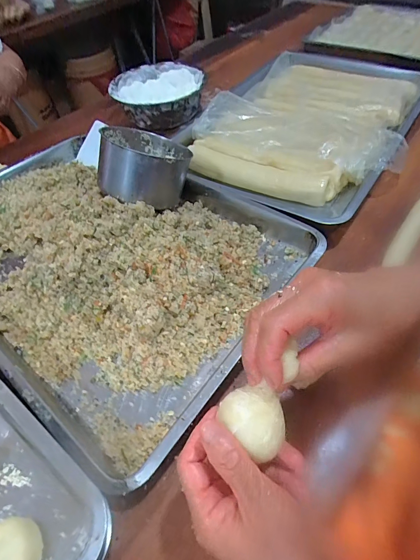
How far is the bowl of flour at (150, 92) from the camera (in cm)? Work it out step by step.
Edge pixels: (108, 94), (201, 94)
True span: about 22.0 cm
Span in the image = 201 - 108 = 93 px
Focal length: about 320 px
Distance = focal length * true span / span in the image = 320 * 22.0 / 93 = 75.7 cm
